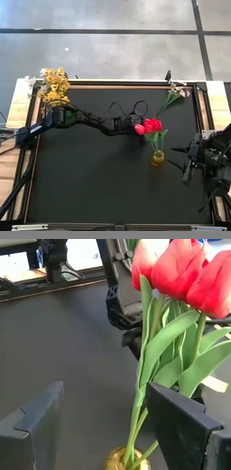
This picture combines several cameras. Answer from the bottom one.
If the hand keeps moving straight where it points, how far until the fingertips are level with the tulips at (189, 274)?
5.5 cm
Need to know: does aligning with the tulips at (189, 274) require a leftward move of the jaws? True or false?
false
